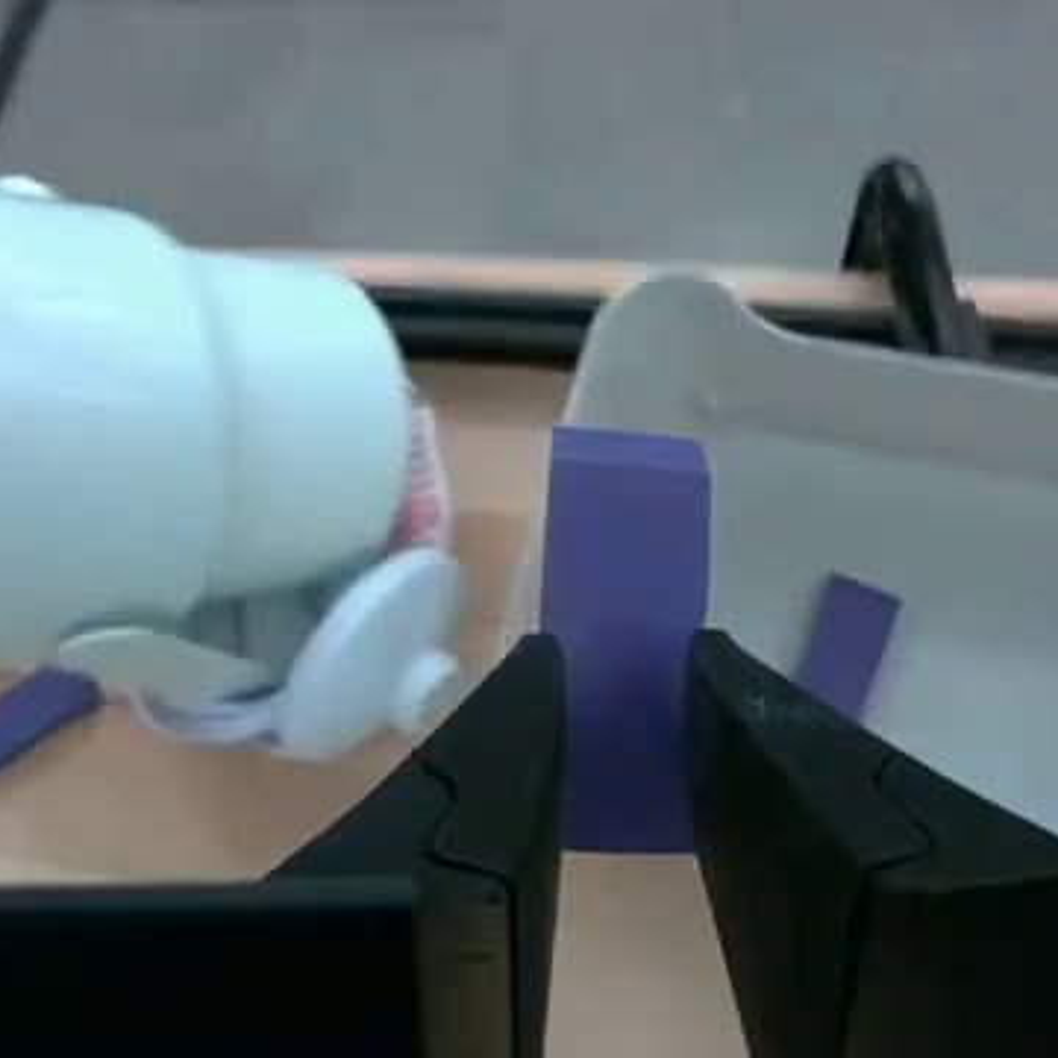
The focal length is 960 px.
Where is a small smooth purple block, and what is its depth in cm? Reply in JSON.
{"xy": [627, 483], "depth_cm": 11.6}
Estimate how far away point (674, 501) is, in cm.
11.5
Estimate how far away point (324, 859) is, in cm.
6.1
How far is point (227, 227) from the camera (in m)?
1.074
